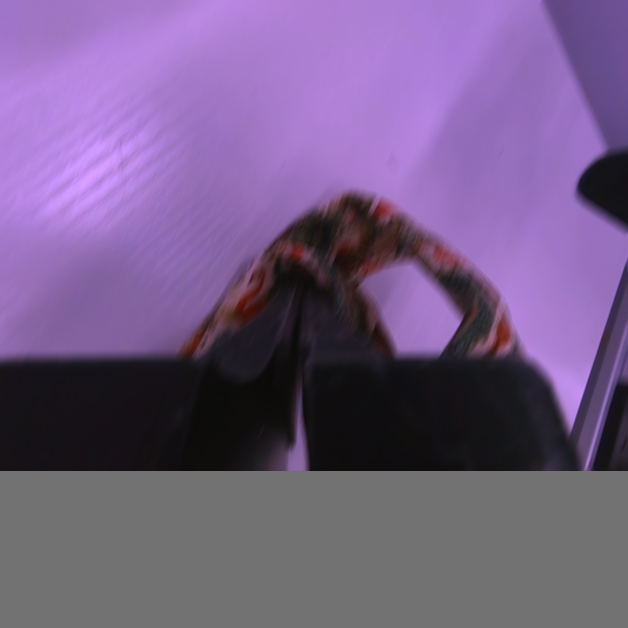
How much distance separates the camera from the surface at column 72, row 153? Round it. 11cm
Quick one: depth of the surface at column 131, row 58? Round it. 12cm
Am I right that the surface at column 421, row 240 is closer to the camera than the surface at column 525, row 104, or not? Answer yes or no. yes
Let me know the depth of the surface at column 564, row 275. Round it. 28cm
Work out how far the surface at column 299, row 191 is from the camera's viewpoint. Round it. 16cm
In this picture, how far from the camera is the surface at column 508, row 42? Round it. 25cm
